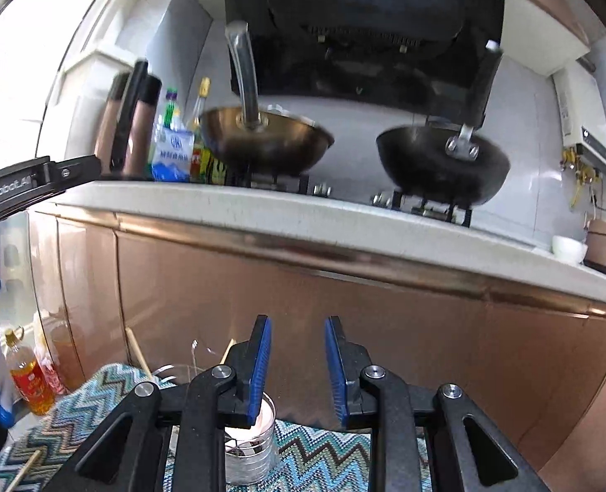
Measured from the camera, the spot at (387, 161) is 525 millimeters away.
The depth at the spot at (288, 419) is 349 millimeters.
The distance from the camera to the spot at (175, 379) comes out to 377 millimeters.
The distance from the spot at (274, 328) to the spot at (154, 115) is 527 millimeters.
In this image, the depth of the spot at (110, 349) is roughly 404 millimeters.
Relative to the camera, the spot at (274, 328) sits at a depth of 323 millimeters.
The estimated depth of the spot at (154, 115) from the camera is 462 millimeters.
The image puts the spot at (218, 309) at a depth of 333 millimeters.
